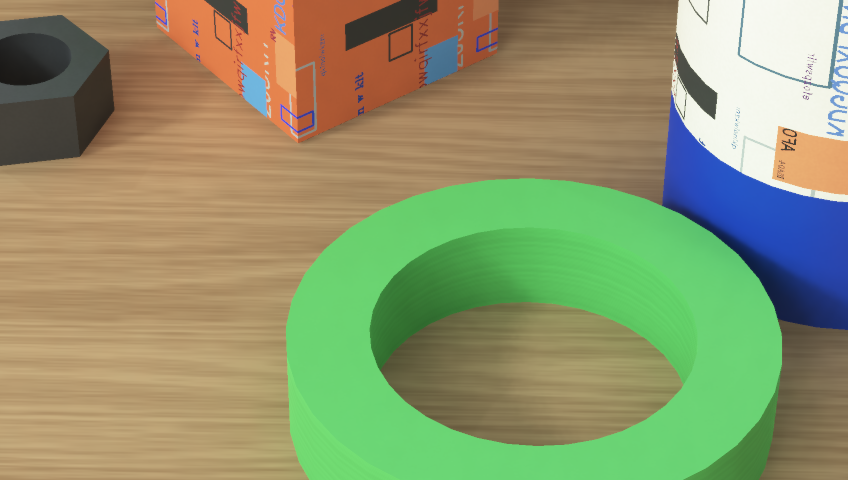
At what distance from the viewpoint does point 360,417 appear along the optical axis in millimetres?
547

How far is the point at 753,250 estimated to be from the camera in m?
0.601

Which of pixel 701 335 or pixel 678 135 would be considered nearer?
pixel 701 335

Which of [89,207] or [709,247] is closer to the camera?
[709,247]

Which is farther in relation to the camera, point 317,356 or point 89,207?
point 89,207

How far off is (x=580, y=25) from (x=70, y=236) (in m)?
0.167

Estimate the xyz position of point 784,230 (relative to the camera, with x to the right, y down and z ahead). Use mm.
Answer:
(87, -2, 592)

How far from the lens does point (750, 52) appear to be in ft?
1.865

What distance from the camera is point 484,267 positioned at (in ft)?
1.984

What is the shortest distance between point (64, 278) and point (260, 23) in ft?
0.290

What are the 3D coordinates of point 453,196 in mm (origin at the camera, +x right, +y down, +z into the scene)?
(7, -11, 608)

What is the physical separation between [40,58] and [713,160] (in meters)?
0.194

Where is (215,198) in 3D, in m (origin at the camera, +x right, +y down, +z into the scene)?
(-0.055, -0.011, 0.646)

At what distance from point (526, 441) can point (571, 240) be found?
54 mm

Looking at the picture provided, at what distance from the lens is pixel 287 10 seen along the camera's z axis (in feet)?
2.093

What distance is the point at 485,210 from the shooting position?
0.604 metres

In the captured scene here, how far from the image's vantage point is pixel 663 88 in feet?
2.245

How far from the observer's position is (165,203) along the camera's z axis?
0.644 metres

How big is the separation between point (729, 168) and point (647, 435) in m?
0.082

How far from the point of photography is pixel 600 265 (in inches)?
23.64
